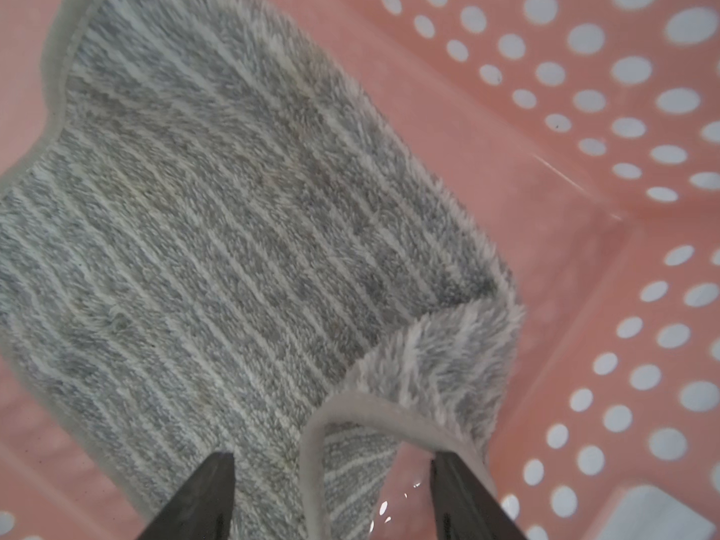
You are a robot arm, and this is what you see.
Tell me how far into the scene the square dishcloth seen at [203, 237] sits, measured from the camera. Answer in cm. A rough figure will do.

Roughly 13 cm.

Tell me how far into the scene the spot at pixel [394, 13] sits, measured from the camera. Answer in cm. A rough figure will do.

Roughly 13 cm.

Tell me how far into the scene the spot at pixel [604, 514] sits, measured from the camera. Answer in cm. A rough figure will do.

Roughly 10 cm.

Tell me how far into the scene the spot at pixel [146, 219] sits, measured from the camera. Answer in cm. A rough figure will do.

Roughly 13 cm.

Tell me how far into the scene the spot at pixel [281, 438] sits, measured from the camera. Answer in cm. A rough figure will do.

Roughly 14 cm.

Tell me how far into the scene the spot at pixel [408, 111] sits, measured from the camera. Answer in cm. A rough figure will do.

Roughly 14 cm.

